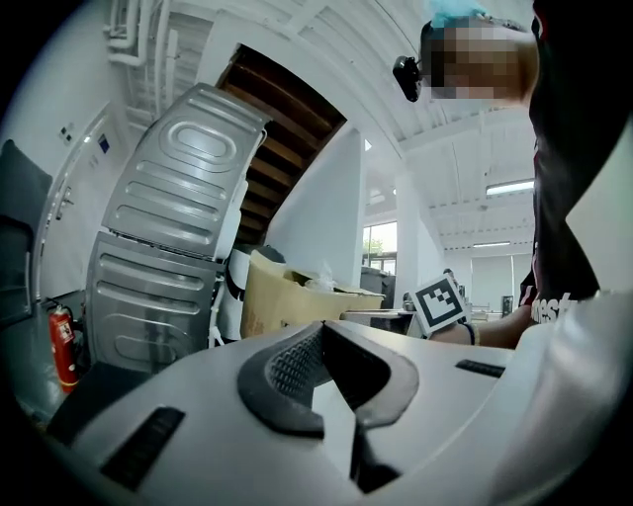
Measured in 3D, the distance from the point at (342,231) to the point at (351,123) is 44in.
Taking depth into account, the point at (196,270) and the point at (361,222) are 42in apart.
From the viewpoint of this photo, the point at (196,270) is 18in away.
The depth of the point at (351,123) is 47in.
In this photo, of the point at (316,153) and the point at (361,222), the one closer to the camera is the point at (361,222).
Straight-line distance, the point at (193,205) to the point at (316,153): 59in.
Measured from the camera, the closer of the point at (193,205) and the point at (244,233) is the point at (193,205).
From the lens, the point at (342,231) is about 46in away.
